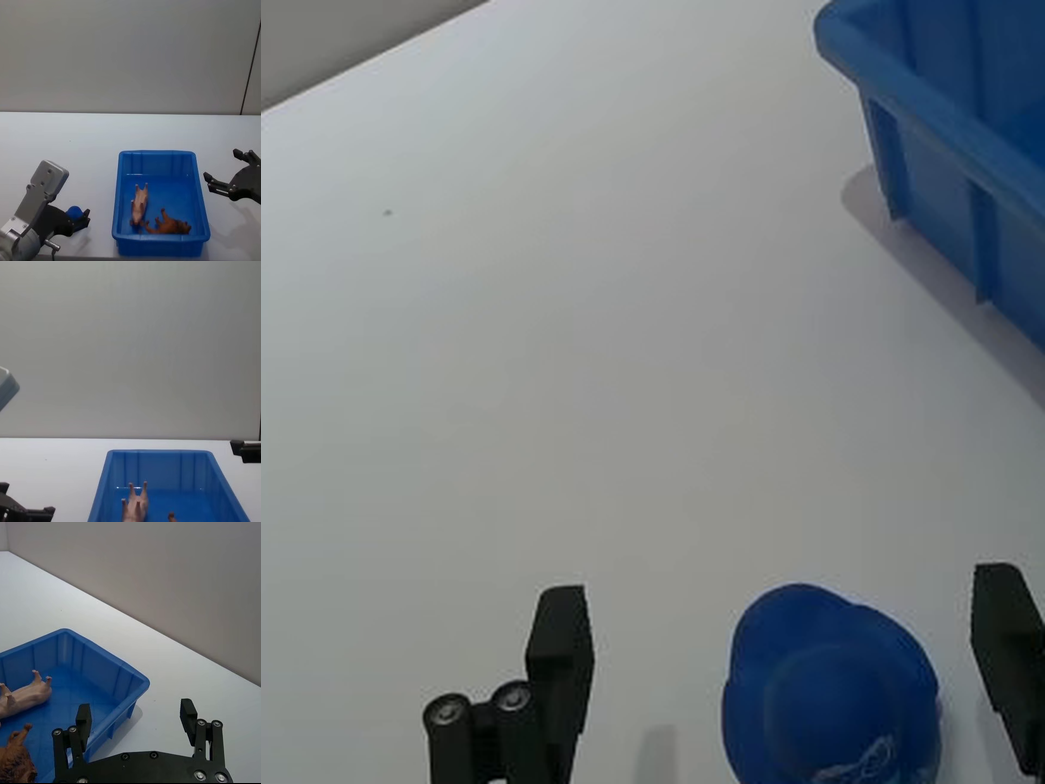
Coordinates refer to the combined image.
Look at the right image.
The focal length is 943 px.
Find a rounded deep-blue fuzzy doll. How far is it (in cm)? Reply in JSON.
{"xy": [834, 694], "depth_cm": 17.0}
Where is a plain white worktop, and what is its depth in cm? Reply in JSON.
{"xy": [443, 404], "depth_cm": 30.8}
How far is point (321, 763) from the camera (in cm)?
23.6
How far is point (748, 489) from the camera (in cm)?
25.8
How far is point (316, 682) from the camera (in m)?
0.25
